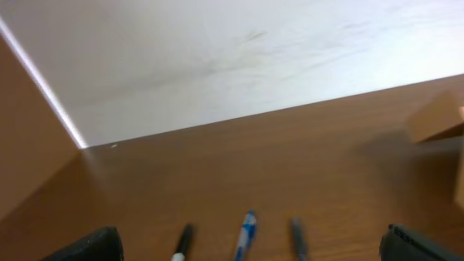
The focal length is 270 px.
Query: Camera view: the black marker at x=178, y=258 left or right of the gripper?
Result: left
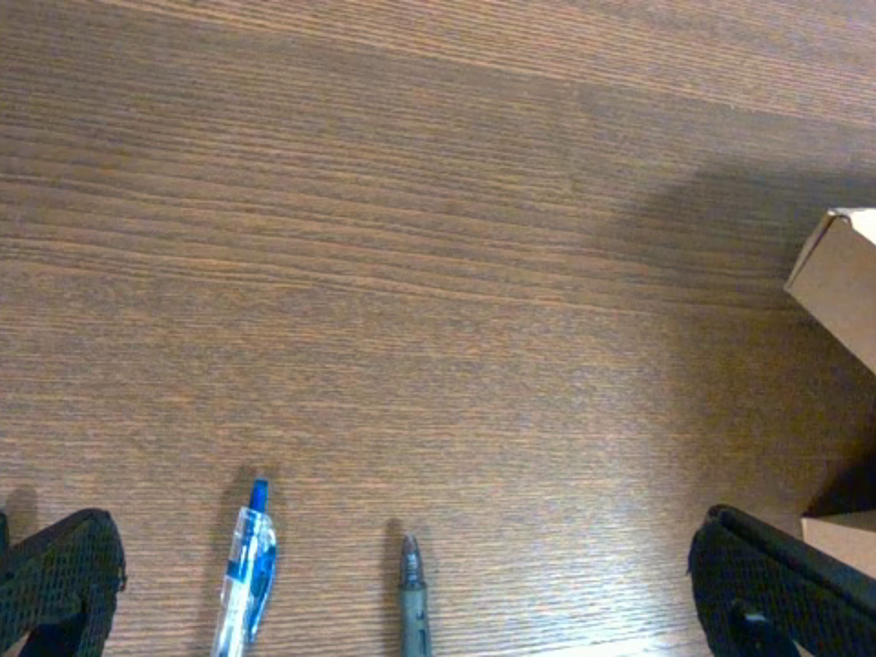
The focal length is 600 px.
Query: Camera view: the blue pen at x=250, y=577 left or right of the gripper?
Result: left
